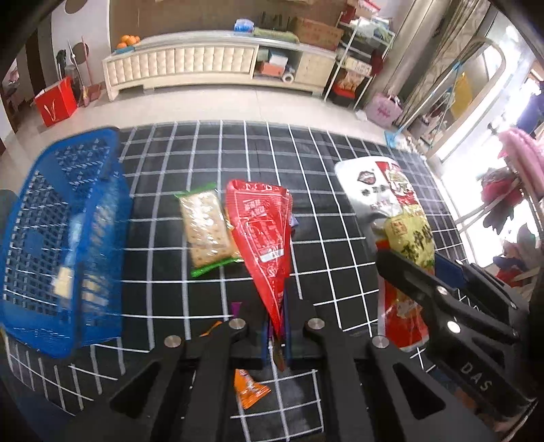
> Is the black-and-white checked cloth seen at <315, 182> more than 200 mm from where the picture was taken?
Yes
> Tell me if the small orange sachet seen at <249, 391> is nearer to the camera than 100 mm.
No
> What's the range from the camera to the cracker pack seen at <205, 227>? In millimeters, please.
289 mm
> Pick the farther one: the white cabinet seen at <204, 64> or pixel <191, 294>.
The white cabinet seen at <204, 64>
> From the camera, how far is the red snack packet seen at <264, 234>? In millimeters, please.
105 mm
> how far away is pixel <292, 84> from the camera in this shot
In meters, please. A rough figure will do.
1.33 m
